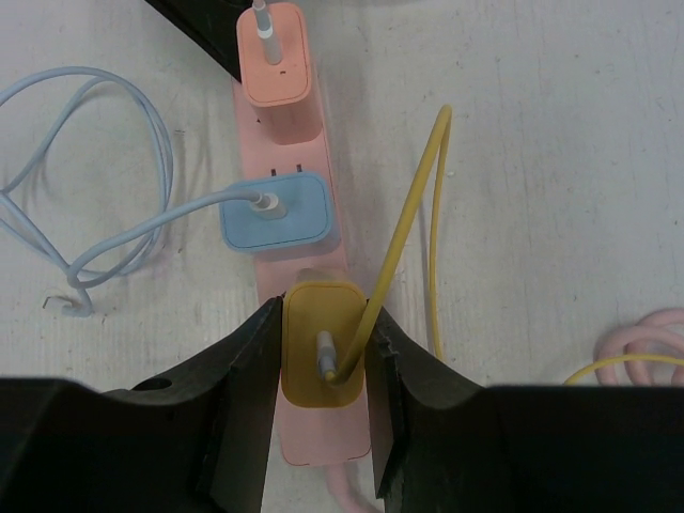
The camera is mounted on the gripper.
camera range to the orange plug at (278, 70) (centimeters) = 16
spatial distance the yellow plug at (305, 321) to the blue plug at (275, 214) (centimeters) = 4
farther from lens, point (521, 133) or the yellow plug at (305, 321) = point (521, 133)
